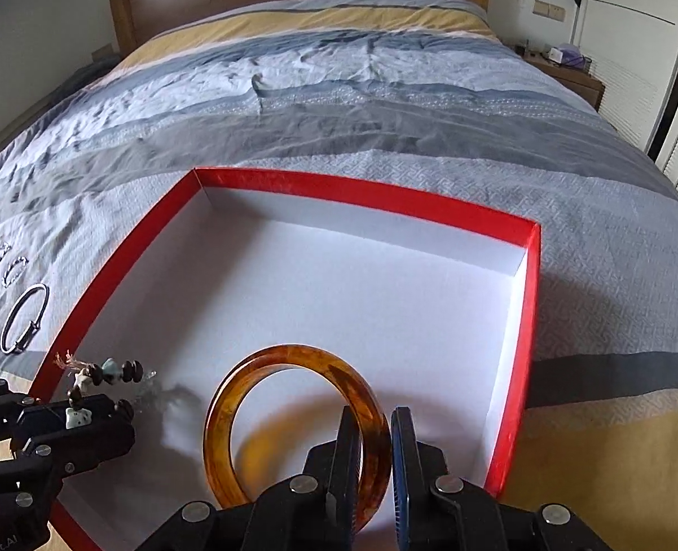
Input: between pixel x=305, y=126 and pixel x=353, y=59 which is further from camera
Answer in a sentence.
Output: As for pixel x=305, y=126 and pixel x=353, y=59, the farther away is pixel x=353, y=59.
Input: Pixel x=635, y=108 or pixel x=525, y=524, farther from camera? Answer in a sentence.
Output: Of the two, pixel x=635, y=108 and pixel x=525, y=524, the farther is pixel x=635, y=108.
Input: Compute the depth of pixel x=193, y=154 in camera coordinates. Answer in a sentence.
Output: Seen from the camera, pixel x=193, y=154 lies at a depth of 315 mm.
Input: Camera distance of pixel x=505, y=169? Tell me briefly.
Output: The range from the camera to pixel x=505, y=169 is 246 mm.
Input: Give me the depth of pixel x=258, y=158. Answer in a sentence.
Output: The distance from the camera to pixel x=258, y=158 comes out to 281 mm.
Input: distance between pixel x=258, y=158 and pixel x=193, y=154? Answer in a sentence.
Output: A string stretched from pixel x=258, y=158 to pixel x=193, y=154 would measure 88 mm.
